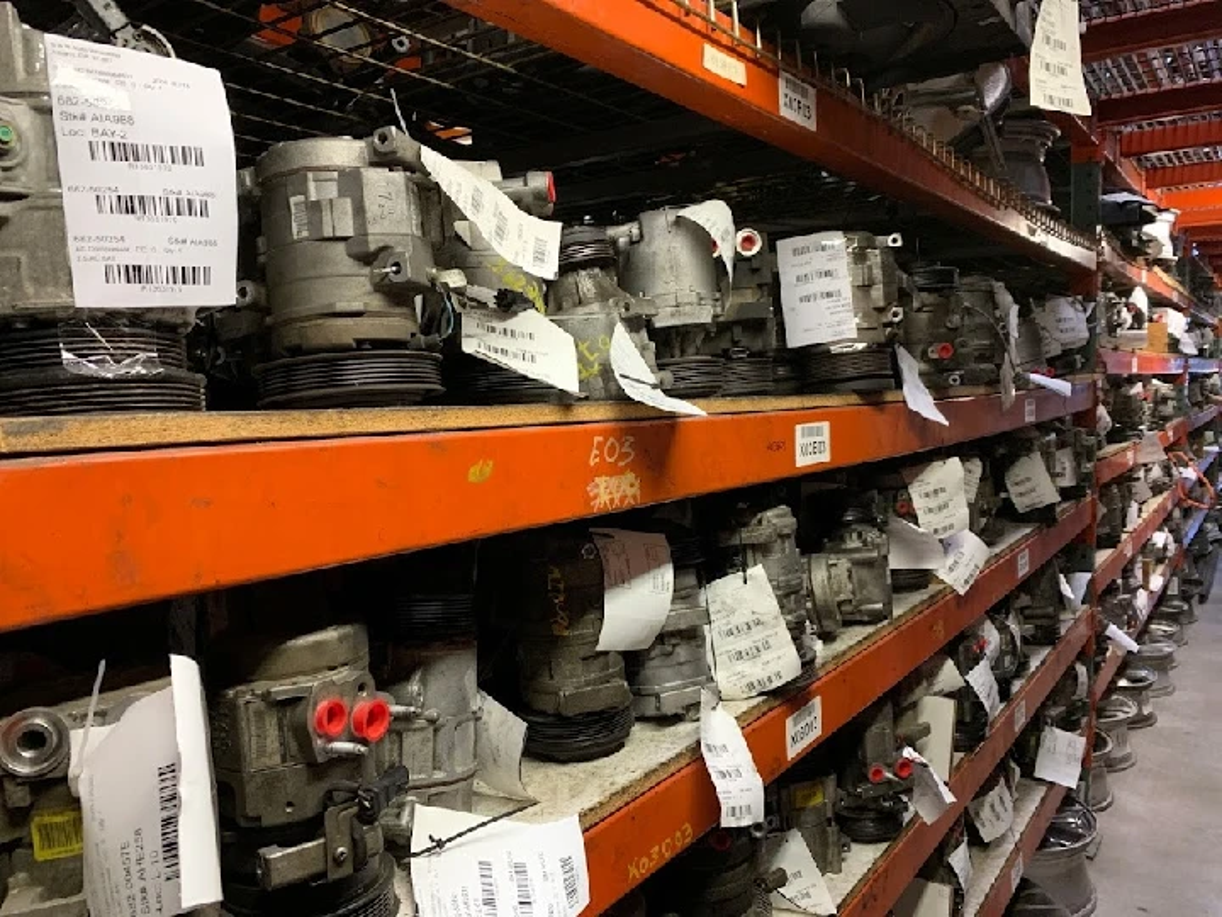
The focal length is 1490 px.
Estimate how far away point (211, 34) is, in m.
1.16
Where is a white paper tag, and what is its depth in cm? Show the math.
Pixel: (143, 177)
Endpoints: (106, 45), (173, 303)
Apparent size = √((173 - 106)² + (303 - 45)²) = 267 px
Actual size ≈ 14.8 cm
Distance = focal length × actual size / apparent size = 1490 × 14.8 / 267 = 82.6 cm
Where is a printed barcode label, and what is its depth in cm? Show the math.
Pixel: (168, 819)
Endpoints: (167, 765), (170, 880)
Apparent size = √((170 - 167)² + (880 - 765)²) = 115 px
Actual size ≈ 6.4 cm
Distance = focal length × actual size / apparent size = 1490 × 6.4 / 115 = 82.9 cm
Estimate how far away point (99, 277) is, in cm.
81.9
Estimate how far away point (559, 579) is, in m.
1.19
